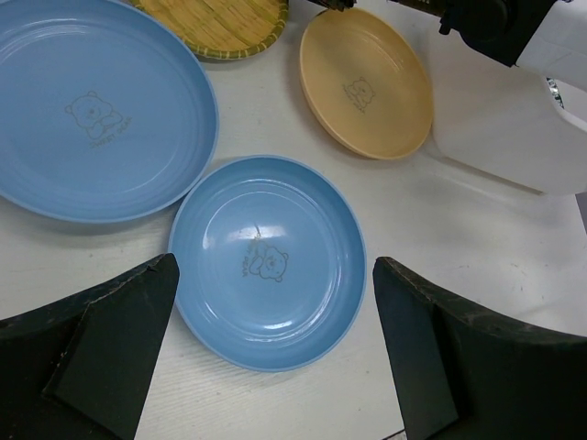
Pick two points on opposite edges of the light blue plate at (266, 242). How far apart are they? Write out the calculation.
True size ≈ 19.9 cm
Edge pixels: (255, 156), (281, 370)
Size in pixels = √((281 − 255)² + (370 − 156)²) = 216 px
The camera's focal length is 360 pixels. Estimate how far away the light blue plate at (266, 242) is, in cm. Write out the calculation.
Distance = focal length × true size ÷ size in pixels = 360 × 19.9 ÷ 216 = 33.2 cm
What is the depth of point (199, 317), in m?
0.30
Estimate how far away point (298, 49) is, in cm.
42.6
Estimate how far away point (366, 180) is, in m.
0.43
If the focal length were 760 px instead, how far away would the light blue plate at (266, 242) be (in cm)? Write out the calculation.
Distance = focal length × true size ÷ size in pixels = 760 × 19.9 ÷ 216 = 70.0 cm
